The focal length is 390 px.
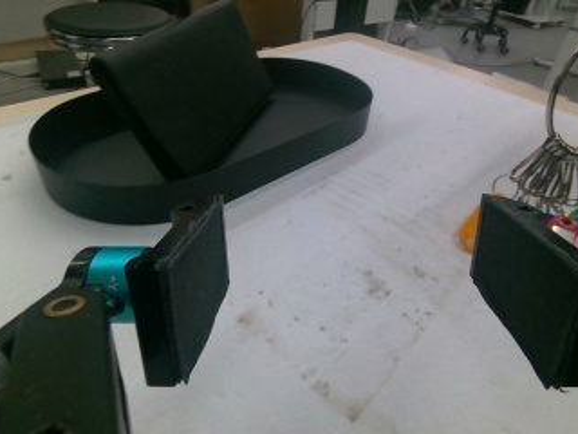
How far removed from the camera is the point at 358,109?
1.294 ft

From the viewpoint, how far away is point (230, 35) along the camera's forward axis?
356mm

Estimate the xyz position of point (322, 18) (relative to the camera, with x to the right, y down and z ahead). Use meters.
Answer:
(0.185, -1.085, 2.134)

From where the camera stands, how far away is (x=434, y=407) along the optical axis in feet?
0.558

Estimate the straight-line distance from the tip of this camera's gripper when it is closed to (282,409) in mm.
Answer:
96

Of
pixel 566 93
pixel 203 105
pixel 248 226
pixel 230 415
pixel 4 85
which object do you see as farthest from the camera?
pixel 566 93

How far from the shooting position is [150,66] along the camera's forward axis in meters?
0.265

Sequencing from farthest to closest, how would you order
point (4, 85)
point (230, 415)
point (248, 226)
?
point (4, 85) > point (248, 226) > point (230, 415)

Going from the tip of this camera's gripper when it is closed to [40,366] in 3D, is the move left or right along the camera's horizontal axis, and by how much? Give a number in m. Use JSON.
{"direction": "left", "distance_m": 0.051}

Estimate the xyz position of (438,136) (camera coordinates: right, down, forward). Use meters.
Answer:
(0.147, -0.080, 0.378)

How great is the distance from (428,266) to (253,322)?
113 mm

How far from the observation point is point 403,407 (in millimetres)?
170

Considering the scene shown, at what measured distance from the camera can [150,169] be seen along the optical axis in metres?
0.302

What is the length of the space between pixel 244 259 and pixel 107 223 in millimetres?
91

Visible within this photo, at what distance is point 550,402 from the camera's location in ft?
0.568

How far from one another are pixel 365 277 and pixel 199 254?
15.7cm

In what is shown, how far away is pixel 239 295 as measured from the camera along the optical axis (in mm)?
215

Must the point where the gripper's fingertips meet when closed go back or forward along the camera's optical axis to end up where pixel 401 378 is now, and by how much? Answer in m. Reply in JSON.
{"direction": "forward", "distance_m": 0.068}

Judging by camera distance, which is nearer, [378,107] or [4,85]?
[378,107]

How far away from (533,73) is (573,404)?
3.054m

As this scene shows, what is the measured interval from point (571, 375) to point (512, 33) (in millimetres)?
4271

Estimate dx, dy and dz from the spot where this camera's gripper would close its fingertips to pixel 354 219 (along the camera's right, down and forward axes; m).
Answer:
(0.028, -0.006, 0.157)

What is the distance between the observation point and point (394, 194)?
0.296 meters

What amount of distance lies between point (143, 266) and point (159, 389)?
0.406ft

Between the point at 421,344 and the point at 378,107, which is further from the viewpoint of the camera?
the point at 378,107

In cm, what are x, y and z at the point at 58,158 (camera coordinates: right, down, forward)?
(-17.2, -4.4, 30.4)

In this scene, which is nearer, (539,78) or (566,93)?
(566,93)
